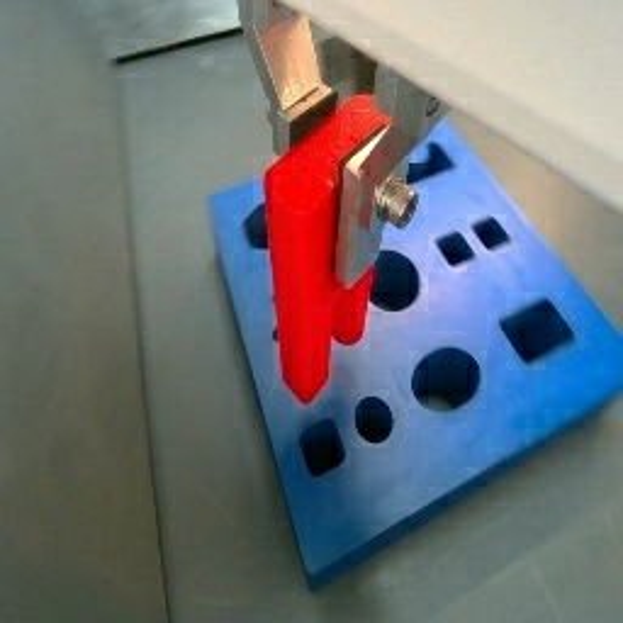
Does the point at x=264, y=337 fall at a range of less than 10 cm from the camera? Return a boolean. false
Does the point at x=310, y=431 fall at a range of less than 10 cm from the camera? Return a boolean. false
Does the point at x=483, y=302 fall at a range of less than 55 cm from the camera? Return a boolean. true
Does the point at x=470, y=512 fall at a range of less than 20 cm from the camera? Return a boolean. false
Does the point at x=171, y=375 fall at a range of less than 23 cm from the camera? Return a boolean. false
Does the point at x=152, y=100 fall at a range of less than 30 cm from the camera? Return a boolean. false
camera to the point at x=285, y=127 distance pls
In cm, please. I'd say 12.7 cm.
